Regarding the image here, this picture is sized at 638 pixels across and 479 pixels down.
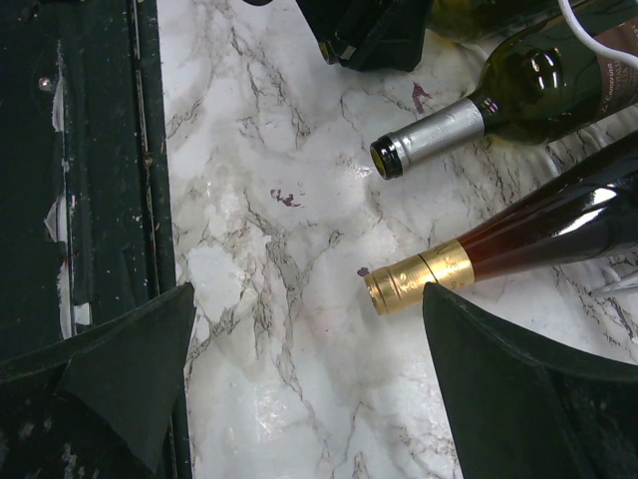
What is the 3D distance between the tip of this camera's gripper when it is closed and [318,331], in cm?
13.5

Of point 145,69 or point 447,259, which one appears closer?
point 447,259

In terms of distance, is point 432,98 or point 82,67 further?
point 82,67

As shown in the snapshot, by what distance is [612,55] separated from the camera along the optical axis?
0.19 meters

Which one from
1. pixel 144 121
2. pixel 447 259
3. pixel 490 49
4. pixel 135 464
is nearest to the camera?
pixel 135 464

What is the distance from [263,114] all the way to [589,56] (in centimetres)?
22.4

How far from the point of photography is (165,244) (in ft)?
0.99

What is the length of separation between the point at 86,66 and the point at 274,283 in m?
0.26

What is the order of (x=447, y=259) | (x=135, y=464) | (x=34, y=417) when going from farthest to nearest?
1. (x=447, y=259)
2. (x=135, y=464)
3. (x=34, y=417)

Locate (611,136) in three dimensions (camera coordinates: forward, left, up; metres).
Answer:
(0.290, -0.218, 0.080)

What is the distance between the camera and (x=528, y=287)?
271 millimetres

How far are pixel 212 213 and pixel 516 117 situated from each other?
0.22 metres

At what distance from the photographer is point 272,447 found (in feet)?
0.86

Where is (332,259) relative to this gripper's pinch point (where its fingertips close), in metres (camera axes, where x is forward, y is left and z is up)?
(0.138, -0.013, 0.007)

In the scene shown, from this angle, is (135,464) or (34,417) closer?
(34,417)

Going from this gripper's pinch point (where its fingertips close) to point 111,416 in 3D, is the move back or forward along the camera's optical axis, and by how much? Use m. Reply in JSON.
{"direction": "back", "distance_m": 0.058}

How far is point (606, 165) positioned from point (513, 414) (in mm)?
215

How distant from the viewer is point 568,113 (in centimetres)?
23.5

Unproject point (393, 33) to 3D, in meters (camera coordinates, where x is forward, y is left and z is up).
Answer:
(0.254, -0.047, 0.137)

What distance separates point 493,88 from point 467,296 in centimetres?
13.9

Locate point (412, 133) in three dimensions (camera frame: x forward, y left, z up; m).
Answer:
(0.245, -0.057, 0.069)

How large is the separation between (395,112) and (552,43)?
11.2 centimetres

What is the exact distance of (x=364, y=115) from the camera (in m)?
0.31

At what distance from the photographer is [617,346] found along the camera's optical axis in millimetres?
258

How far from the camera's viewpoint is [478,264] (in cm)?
23.2

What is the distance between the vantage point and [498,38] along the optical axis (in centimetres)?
29.3

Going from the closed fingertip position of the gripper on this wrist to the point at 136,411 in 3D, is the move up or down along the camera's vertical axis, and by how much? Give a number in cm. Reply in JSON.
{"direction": "down", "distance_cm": 2.5}
